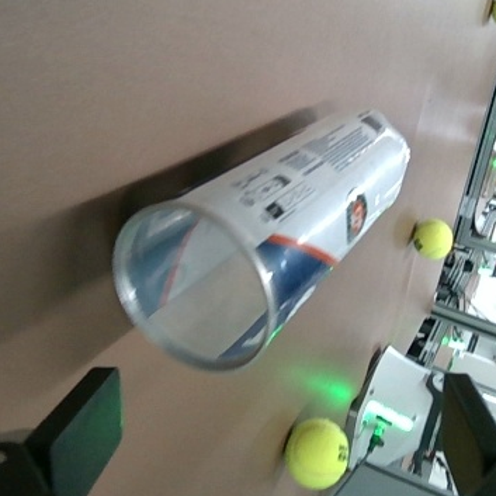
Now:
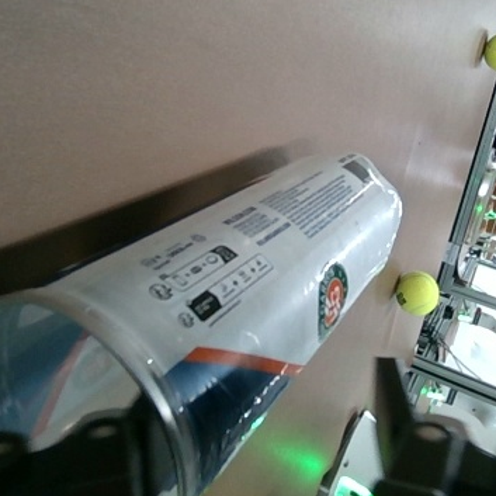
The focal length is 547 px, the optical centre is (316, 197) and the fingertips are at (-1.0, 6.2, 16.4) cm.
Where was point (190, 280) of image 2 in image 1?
[263, 195]
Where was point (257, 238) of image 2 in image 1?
[303, 170]
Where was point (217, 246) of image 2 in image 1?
[276, 175]
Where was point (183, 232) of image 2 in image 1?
[253, 167]
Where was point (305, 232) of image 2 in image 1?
[335, 167]
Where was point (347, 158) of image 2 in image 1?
[364, 113]
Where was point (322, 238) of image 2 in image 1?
[347, 172]
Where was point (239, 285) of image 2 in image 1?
[294, 200]
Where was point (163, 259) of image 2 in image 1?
[244, 183]
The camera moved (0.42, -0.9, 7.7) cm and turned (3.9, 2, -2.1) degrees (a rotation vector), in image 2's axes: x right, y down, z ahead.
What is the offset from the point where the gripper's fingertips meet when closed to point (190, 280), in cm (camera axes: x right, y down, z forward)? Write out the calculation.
Match in image 1: (263, 195)
Lens distortion: small
Without the rotation = (263, 195) rotated by (-3.9, -2, 2.1) degrees = (243, 230)
Shift in x = 243 - 190 = 53 px
Pixels from centre = 243 - 316 = -73 px
Depth = (focal length × move right - pixels from centre × move ahead) / shift = (547 × 0.42 - (-73) × 7.7) / 53 = (229.74 - (-562.1)) / 53 = 791.84 / 53 = 14.9 cm
Right of the camera = (x - centre x) × depth / focal length = (190 - 316) × 14.9 / 547 = -3.4 cm
Down from the camera = (y - centre y) × depth / focal length = (280 - 197) × 14.9 / 547 = 2.3 cm
From the fingertips = (right, down, depth) - fingertips = (-3.4, 2.3, 14.9) - (-1.0, 6.2, 16.4) = (-2.4, -3.9, -1.5) cm
Between the fingers? no
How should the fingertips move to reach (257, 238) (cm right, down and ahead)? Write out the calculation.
Match in image 1: (303, 170)
Lens distortion: small
Without the rotation = (303, 170) rotated by (-3.9, -2, 2.1) degrees = (284, 206)
Shift in y = 206 - 238 = -32 px
Pixels from centre = 206 - 197 = 9 px
Depth = (focal length × move down - pixels from centre × move ahead) / shift = (547 × (-0.9) - 9 × 7.7) / (-32) = (-492.3 - 69.3) / (-32) = -561.6 / (-32) = 17.6 cm
Right of the camera = (x - centre x) × depth / focal length = (257 - 316) × 17.6 / 547 = -1.9 cm
Down from the camera = (y - centre y) × depth / focal length = (238 - 197) × 17.6 / 547 = 1.3 cm
From the fingertips = (right, down, depth) - fingertips = (-1.9, 1.3, 17.6) - (-1.0, 6.2, 16.4) = (-0.9, -4.9, 1.2) cm
Between the fingers? no
